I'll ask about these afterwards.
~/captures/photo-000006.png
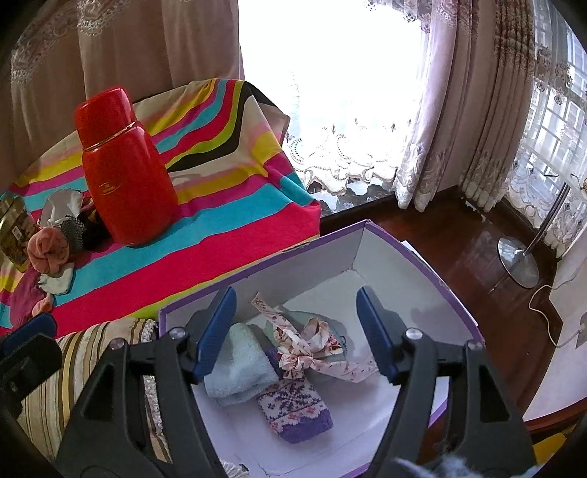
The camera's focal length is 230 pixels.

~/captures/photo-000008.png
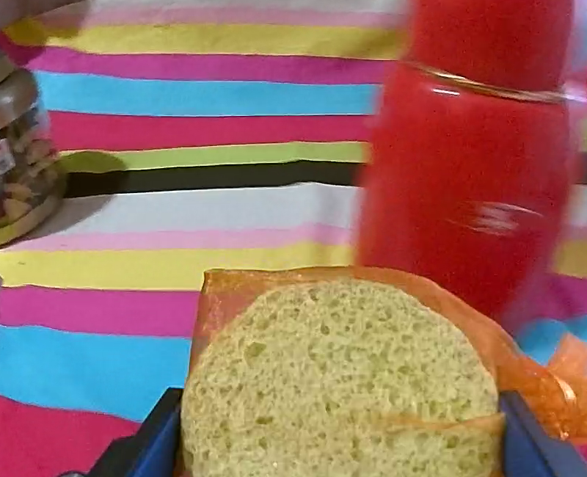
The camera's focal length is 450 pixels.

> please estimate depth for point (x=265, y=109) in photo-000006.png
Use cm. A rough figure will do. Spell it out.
forty-one centimetres
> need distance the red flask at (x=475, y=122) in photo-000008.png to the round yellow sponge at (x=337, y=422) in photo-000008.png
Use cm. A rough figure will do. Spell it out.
fifteen centimetres
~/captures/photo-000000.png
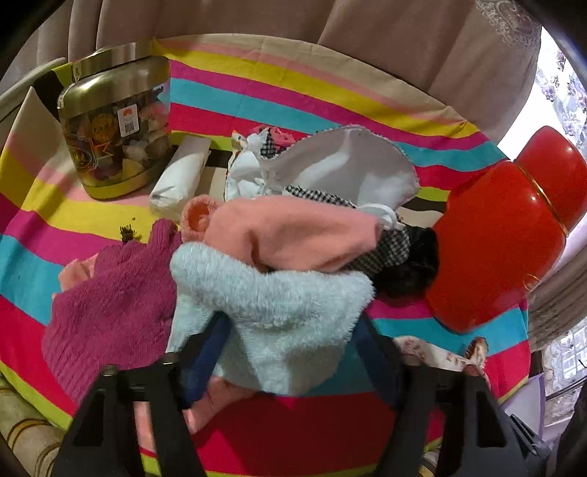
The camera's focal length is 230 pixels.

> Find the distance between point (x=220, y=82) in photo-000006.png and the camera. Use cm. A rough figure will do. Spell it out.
forty-nine centimetres
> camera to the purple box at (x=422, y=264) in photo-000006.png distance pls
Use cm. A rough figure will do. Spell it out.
twenty-six centimetres
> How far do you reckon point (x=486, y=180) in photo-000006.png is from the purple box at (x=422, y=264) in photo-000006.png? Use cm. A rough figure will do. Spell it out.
one hundred forty-four centimetres
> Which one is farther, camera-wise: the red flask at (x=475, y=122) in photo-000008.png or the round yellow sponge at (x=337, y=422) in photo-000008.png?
the red flask
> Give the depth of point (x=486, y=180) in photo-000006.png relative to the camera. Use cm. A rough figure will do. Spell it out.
one hundred nine centimetres
